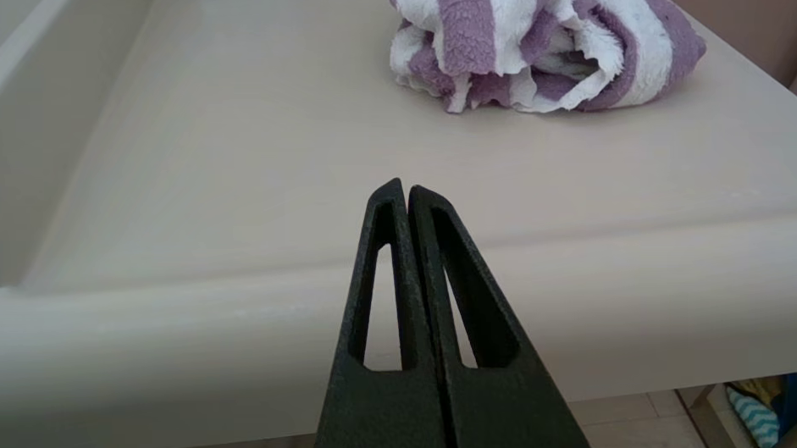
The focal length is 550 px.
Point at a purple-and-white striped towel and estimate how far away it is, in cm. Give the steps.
Location: (540, 32)
Opposite edges: (401, 13), (683, 13)
Apparent size = 683 - 401 = 282 px
Actual size ~ 13.7 cm
Depth = focal length * actual size / apparent size = 550 * 13.7 / 282 = 26.7 cm
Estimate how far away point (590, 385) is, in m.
0.213
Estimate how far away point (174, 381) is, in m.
0.188
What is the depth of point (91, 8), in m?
0.289
